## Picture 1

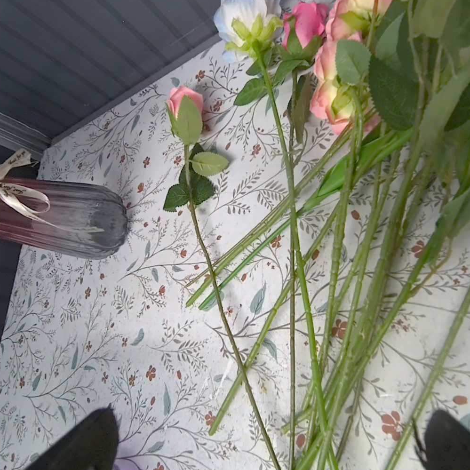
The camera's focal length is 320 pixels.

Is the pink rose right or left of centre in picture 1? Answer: Right
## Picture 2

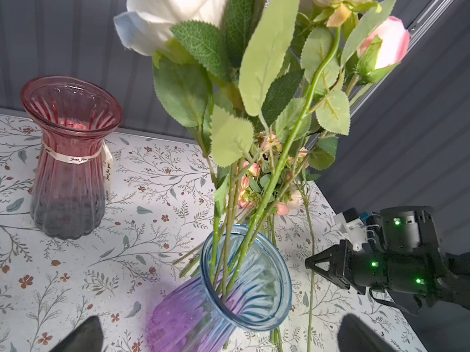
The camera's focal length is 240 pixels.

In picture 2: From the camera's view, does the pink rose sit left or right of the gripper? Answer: Right
